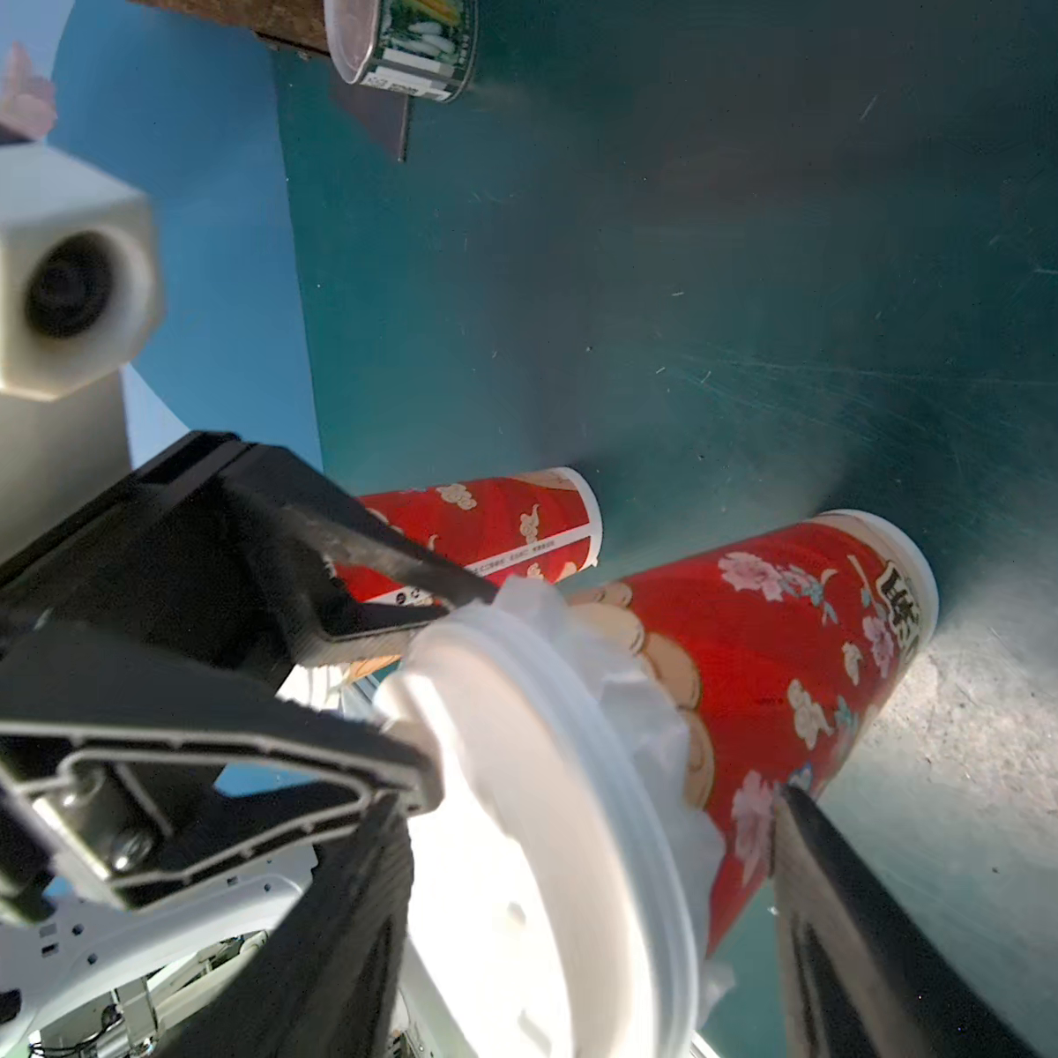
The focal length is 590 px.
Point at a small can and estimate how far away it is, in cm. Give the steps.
Position in the image: (403, 46)
Opposite edges: (330, 50), (473, 50)
Apparent span = 473 - 330 = 143 px
Actual span ~ 8.5 cm
Distance = focal length * actual span / apparent span = 590 * 8.5 / 143 = 35.1 cm
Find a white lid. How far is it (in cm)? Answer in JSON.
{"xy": [550, 927], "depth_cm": 9.7}
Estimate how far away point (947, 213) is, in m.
0.188
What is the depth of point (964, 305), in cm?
18.9
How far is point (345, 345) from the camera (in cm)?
58.9
